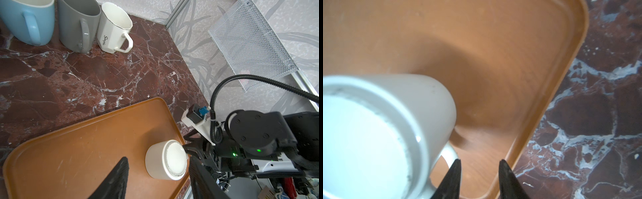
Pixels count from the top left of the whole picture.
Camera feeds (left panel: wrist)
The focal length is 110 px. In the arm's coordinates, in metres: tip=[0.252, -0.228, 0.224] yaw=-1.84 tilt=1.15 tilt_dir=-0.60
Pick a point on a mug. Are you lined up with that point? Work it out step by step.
Mug: at (165, 160)
Where the gripper would land if lowered straight down: (99, 172)
Gap right in the picture ≈ 0.118 m
Gap up in the picture ≈ 0.020 m
Picture right, in the arm's axes = (cos(yaw), sin(yaw)) = (cos(-1.84), sin(-1.84)) = (-0.266, -0.964)
Picture up, in the arm's axes = (-sin(yaw), cos(yaw)) = (0.964, -0.266)
Move = gap right × picture right + gap up × picture up = 0.118 × (-0.266, -0.964) + 0.020 × (0.964, -0.266) = (-0.012, -0.119) m
New position = tip + move = (0.252, -0.228) + (-0.012, -0.119) = (0.240, -0.347) m
Length of the move = √((-0.012)² + (-0.119)²) = 0.120 m
Lined up (within 0.02 m)? 0.120 ≥ 0.02, so no
